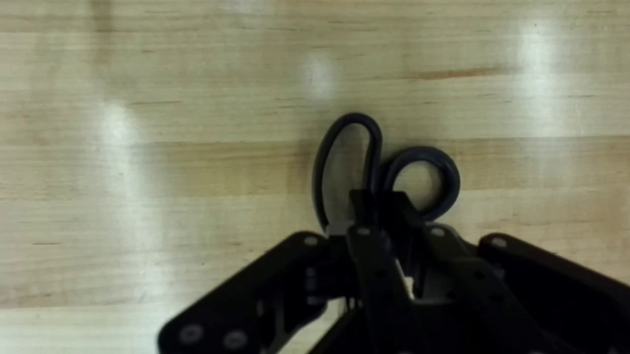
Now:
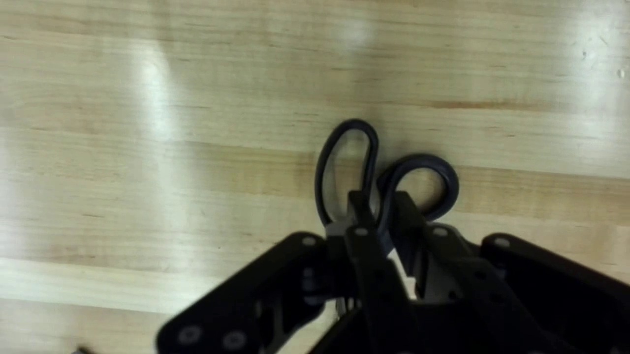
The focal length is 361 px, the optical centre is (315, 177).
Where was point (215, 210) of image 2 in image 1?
[194, 220]
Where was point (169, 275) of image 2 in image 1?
[144, 305]
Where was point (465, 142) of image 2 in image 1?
[462, 113]
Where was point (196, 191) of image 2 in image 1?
[171, 200]
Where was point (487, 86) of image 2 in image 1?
[476, 52]
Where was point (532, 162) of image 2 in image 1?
[533, 128]
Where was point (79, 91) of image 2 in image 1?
[24, 97]
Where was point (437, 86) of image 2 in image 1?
[425, 57]
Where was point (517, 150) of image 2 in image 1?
[516, 116]
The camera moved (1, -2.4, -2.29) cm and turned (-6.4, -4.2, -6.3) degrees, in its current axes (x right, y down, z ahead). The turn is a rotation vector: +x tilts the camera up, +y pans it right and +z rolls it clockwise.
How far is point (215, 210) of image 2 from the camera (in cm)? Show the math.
Same point in image 1: (194, 220)
Lens distortion: small
Without the rotation = (194, 220) rotated by (6.4, 4.2, 6.3) degrees = (222, 167)
Shift in y = 167 - 210 = -43 px
Pixels from centre = 167 - 177 = -10 px
Depth = (focal length · move down - pixels from centre · move ahead) / shift = (361 · (-2.4) - (-10) · (-2.29)) / (-43) = (-866.4 - 22.9) / (-43) = -889.3 / (-43) = 20.7 cm
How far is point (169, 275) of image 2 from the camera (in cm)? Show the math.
Same point in image 1: (144, 305)
Lens distortion: small
Without the rotation = (144, 305) rotated by (6.4, 4.2, 6.3) degrees = (170, 241)
Shift in y = 241 - 275 = -34 px
Pixels from centre = 241 - 177 = 64 px
Depth = (focal length · move down - pixels from centre · move ahead) / shift = (361 · (-2.4) - 64 · (-2.29)) / (-34) = (-866.4 - (-146.56)) / (-34) = -719.84 / (-34) = 21.2 cm
